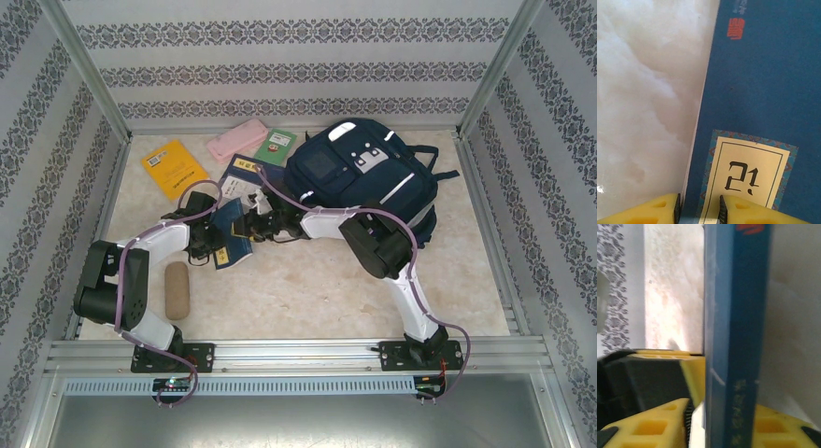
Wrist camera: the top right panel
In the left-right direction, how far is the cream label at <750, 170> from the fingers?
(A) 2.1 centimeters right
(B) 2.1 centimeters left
A
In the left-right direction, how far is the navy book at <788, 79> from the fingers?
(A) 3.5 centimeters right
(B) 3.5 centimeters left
A
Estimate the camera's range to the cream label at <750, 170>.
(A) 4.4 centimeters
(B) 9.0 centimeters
B
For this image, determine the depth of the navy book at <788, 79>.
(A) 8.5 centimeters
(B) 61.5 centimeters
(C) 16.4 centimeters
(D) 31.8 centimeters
A
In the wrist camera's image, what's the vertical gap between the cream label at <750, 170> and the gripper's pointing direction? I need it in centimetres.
1.6 centimeters up
